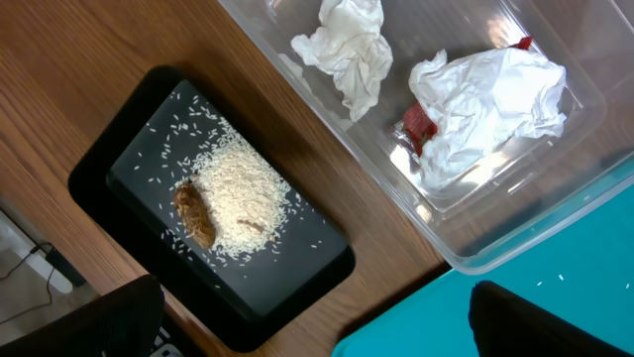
How far must the fingertips go to be at the black tray near (245, 297)?
Answer:
12.5 inches
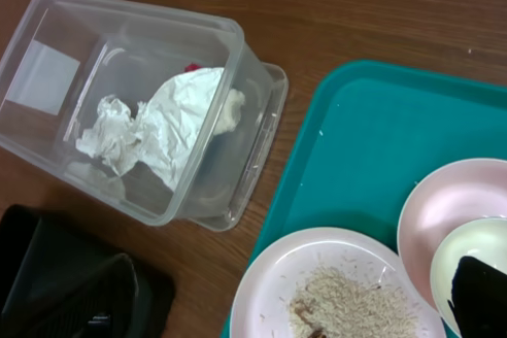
How far must the fingertips go to be at the pink bowl near (475, 189)?
Answer:
8.6 inches
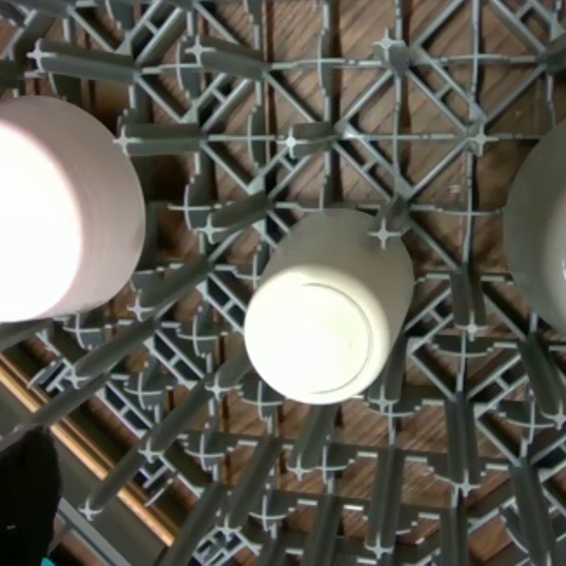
How far must the fingertips go to be at the white cup near (19, 186)?
Answer:
8.6 inches
